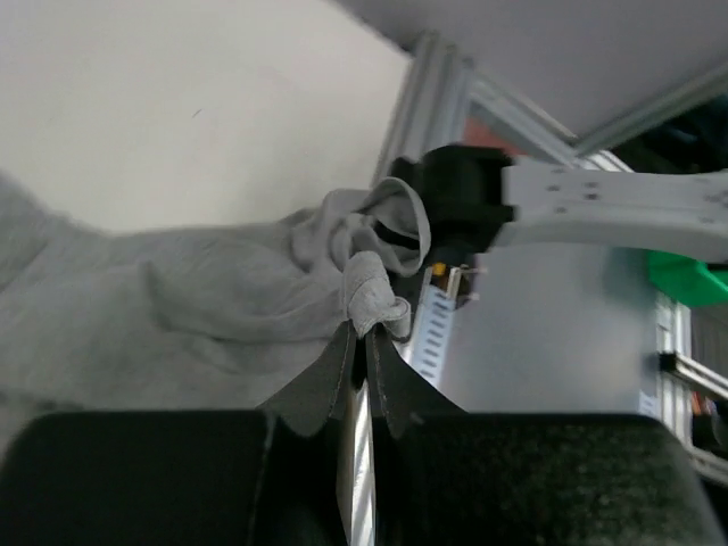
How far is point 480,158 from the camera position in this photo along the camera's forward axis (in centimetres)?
35.5

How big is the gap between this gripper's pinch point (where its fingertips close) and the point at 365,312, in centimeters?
1.2

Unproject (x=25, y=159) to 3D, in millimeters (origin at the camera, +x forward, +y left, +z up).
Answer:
(321, 248, 88)

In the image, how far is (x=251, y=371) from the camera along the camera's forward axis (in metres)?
0.356

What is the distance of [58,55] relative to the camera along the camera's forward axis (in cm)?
34.8

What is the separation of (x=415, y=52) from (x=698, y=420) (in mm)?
676

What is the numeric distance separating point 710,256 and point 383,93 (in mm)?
355

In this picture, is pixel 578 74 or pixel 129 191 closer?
pixel 129 191

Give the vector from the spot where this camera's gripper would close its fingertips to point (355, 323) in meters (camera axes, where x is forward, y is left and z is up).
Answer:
(-0.010, 0.002, 0.004)

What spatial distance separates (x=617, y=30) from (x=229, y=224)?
499 millimetres

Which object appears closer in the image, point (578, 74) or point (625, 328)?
point (578, 74)

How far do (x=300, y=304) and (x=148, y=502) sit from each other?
0.343 meters

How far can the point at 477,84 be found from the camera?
0.586m

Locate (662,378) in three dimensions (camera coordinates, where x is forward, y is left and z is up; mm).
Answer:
(648, -435, -144)

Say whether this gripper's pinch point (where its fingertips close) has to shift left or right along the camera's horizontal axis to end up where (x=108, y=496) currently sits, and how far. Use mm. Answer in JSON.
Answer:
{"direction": "left", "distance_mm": 16}

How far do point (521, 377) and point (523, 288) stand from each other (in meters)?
0.107

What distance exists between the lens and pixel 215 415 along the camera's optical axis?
34mm

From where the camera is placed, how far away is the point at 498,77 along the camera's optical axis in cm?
60.9

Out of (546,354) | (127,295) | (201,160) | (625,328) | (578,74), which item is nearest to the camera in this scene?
(127,295)

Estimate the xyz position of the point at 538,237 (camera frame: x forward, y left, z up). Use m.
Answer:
(0.356, -0.138, 0.034)

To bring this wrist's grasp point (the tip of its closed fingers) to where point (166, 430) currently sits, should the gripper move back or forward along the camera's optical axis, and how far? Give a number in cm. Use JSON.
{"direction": "back", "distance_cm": 11.6}

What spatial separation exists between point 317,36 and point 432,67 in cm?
15.5

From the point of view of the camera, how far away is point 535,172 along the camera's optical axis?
35.2cm

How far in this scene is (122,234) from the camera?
1.120 feet

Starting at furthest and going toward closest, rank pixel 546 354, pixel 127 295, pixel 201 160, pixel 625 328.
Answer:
pixel 625 328
pixel 546 354
pixel 201 160
pixel 127 295

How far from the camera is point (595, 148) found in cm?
65.4

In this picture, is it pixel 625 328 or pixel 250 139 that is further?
pixel 625 328
